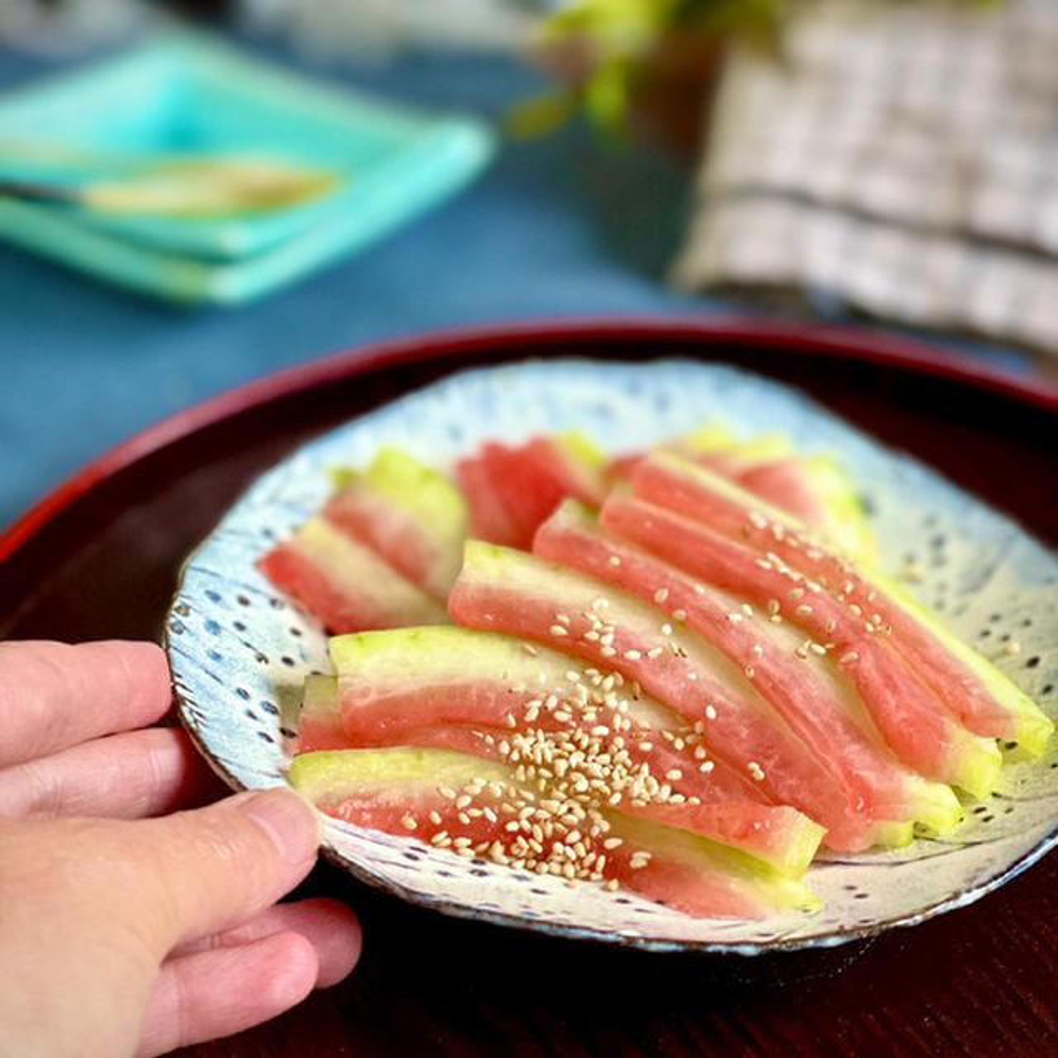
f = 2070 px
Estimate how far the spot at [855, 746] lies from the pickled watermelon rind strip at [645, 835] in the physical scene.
~3.7cm

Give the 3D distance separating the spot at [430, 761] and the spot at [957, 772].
8.5cm

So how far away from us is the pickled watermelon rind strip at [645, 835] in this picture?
Estimated at 32.7cm.

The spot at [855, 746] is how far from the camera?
The camera is 33.3cm from the spot at [855, 746].

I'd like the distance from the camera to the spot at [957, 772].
I'd estimate 33.3cm.

